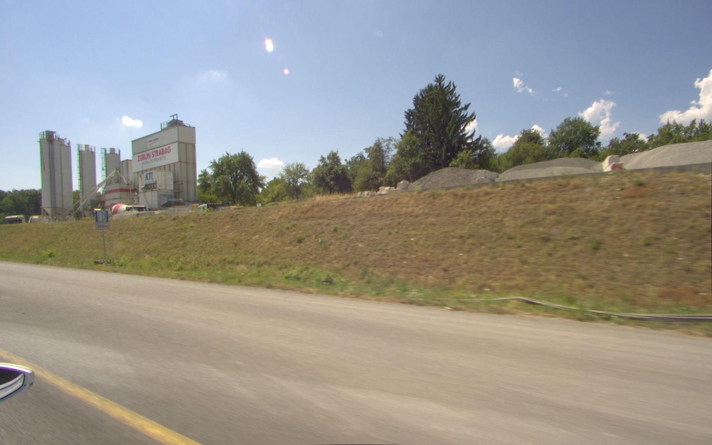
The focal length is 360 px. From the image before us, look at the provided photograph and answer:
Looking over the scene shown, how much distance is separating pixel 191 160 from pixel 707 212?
63.5 metres

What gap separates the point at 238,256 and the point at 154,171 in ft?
157

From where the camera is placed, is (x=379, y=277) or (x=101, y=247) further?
(x=101, y=247)

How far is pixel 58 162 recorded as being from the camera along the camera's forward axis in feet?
223

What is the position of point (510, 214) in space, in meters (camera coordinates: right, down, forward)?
(5.47, -0.50, 12.93)

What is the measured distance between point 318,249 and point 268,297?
634 cm

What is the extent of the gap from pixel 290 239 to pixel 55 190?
73869mm

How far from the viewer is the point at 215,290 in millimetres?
9874

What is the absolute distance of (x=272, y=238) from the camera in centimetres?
1724

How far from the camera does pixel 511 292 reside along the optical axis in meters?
9.55

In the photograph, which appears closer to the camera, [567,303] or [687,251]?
[567,303]

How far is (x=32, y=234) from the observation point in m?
32.4

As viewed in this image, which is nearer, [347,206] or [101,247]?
[347,206]

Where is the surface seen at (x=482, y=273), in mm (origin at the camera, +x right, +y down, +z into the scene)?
(3734, 1243, 10771)

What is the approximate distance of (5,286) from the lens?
1024 cm

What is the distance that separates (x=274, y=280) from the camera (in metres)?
11.5

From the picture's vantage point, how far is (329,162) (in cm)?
6800

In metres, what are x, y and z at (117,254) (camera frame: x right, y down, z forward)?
(-14.05, 1.42, 21.43)

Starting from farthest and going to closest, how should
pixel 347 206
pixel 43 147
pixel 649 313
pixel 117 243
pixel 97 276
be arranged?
pixel 43 147 > pixel 117 243 > pixel 347 206 > pixel 97 276 > pixel 649 313

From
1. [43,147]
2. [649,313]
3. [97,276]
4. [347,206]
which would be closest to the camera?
[649,313]

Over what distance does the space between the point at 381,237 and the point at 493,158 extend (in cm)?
5258

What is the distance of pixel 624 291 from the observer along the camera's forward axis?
851 centimetres

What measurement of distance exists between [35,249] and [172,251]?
58.5 ft
